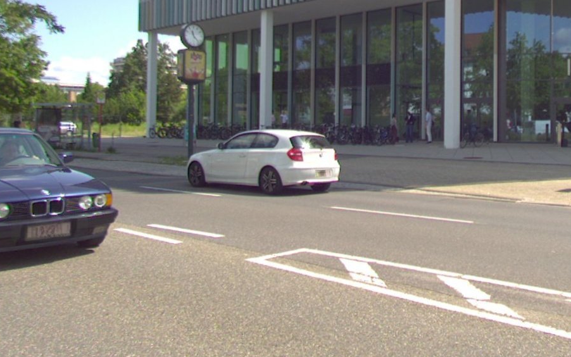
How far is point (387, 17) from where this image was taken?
39.4 meters

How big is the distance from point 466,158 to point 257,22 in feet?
74.8

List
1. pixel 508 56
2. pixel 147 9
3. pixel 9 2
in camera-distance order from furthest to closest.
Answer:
pixel 9 2, pixel 147 9, pixel 508 56

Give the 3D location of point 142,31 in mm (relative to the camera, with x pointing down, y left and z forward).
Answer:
(-11014, 10755, 50279)

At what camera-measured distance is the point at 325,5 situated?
36.0 metres

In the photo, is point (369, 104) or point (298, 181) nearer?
point (298, 181)

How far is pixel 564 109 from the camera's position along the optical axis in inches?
1187

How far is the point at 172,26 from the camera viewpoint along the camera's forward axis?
47.1 metres

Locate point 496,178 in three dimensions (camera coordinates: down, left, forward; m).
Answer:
(0.06, -5.76, 16.72)

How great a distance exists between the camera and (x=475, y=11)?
3633cm

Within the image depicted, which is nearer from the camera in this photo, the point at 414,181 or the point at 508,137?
the point at 414,181

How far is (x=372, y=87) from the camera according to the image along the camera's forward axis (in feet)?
125

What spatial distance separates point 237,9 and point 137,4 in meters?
13.0

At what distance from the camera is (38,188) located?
25.2 ft

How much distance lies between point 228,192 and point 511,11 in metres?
27.0

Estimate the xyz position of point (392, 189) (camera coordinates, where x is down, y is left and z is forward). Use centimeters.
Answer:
(29, -269, 1567)

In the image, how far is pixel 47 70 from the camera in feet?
227

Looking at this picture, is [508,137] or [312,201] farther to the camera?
[508,137]

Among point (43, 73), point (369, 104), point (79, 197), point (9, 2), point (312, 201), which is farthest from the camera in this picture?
point (43, 73)

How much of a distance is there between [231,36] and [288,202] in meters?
38.8

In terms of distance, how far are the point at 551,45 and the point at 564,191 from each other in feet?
62.3

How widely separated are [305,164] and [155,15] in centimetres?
3886

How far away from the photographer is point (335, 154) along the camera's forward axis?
13.1 meters
